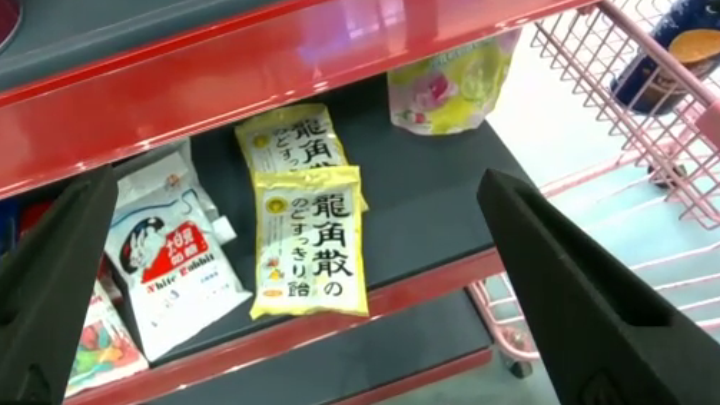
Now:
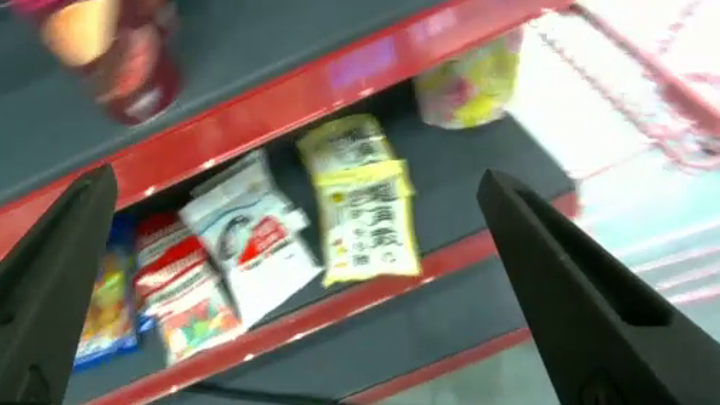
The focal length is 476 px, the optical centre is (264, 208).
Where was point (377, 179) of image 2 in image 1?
[327, 187]
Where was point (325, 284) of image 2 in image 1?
[253, 315]
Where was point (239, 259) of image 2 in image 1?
[147, 274]
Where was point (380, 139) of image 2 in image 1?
[334, 138]
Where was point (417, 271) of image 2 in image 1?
[363, 308]
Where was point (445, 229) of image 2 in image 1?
[398, 260]
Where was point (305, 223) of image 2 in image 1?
[233, 235]
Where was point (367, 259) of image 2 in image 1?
[306, 289]
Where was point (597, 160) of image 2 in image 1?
[551, 181]
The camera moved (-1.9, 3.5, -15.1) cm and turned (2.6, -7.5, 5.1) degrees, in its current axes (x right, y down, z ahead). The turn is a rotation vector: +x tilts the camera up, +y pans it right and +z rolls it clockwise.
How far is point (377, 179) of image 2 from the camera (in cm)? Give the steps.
Same point in image 1: (327, 187)
Lens distortion: small
Corrected for the turn = (327, 187) rotated by (-2.6, 7.5, -5.1) degrees = (390, 200)
Parallax in y = 200 − 179 = 21 px
Pixels from centre = 200 − 208 = -8 px
Depth = (focal length × move down − pixels from centre × move ahead) ÷ parallax = (476 × 3.5 − (-8) × (-15.1)) ÷ 21 = (1666 − 120.8) ÷ 21 = 1545.2 ÷ 21 = 73.6 cm
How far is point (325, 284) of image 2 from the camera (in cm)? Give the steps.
Same point in image 1: (253, 315)
Lens distortion: small
Corrected for the turn = (253, 315) rotated by (-2.6, 7.5, -5.1) degrees = (326, 337)
Parallax in y = 337 − 284 = 53 px
Pixels from centre = 337 − 208 = 129 px
Depth = (focal length × move down − pixels from centre × move ahead) ÷ parallax = (476 × 3.5 − 129 × (-15.1)) ÷ 53 = (1666 − (-1947.9)) ÷ 53 = 3613.9 ÷ 53 = 68.2 cm
